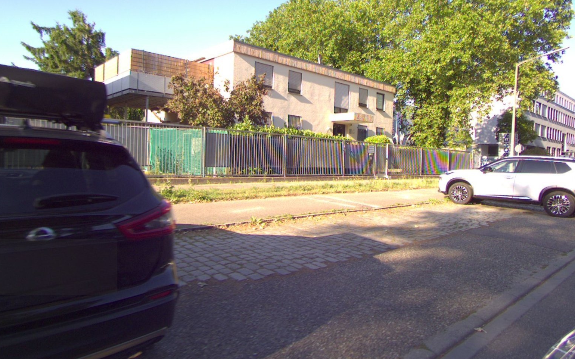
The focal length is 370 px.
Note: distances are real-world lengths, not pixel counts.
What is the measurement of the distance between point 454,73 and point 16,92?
35.0 metres

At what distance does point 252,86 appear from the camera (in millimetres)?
16735

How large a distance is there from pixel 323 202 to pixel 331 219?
6.88 feet

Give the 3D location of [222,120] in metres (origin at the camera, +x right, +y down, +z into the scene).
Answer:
(-3.02, -2.64, 17.02)

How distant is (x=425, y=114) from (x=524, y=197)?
2266 cm

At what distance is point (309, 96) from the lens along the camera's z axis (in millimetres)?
24552

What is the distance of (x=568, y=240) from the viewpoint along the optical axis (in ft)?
24.7

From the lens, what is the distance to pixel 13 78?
7.33 ft

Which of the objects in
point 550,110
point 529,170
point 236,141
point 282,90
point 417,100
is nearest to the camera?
point 529,170

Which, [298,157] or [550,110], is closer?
[298,157]

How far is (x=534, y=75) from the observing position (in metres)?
27.0

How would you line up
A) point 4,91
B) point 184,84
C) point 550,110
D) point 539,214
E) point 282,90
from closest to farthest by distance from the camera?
point 4,91
point 539,214
point 184,84
point 282,90
point 550,110

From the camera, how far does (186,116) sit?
54.2 ft

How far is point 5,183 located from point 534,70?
104ft

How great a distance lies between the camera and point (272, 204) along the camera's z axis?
9.44m

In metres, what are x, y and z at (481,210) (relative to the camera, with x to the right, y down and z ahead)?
(5.55, 0.85, 11.03)

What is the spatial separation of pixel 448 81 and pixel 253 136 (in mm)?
20731

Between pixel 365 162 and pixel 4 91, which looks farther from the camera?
pixel 365 162

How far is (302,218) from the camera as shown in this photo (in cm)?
818

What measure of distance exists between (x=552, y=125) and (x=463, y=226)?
233ft

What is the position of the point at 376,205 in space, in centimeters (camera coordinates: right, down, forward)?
(247, 68, 1055)

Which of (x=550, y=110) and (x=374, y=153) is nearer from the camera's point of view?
(x=374, y=153)

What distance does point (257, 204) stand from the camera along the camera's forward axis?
30.6 feet
